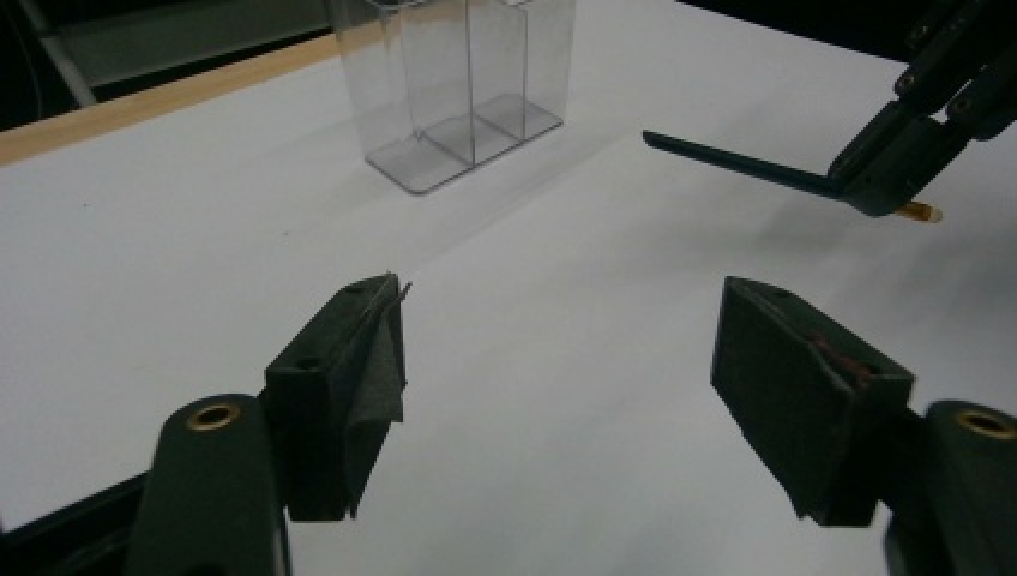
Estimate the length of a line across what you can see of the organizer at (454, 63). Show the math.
True size ≈ 13.3 cm
Opposite edges: (351, 96), (564, 96)
Size in pixels = 564 − 351 = 213 px
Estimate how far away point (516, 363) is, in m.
0.218
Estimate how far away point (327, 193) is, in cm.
29.9
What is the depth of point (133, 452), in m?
0.187
